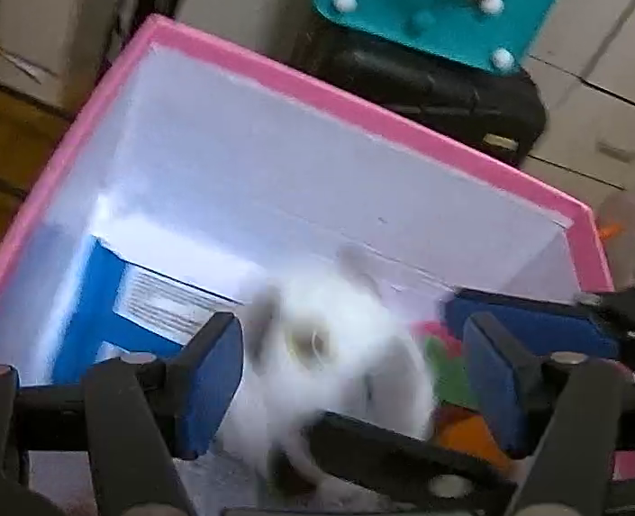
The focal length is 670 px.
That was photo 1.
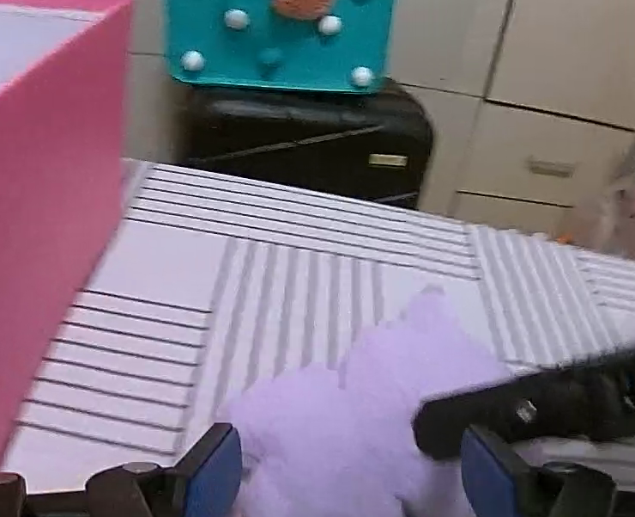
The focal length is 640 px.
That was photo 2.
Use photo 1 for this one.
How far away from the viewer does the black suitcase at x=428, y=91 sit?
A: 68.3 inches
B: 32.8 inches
B
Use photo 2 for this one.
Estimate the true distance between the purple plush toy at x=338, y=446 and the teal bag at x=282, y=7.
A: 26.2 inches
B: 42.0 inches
A
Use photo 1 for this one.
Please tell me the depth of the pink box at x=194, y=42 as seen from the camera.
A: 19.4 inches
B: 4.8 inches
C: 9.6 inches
C
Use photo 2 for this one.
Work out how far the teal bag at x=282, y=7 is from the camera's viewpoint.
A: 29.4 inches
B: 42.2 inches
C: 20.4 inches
A
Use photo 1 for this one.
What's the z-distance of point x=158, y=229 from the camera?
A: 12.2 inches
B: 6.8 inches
A
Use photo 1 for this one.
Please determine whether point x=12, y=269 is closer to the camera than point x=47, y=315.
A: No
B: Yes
B
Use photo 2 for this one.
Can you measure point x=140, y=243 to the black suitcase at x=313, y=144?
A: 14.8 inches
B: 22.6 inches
B
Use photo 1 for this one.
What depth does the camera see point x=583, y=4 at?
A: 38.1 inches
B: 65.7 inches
A
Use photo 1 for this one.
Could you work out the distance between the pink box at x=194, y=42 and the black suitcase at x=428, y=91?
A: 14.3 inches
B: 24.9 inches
B
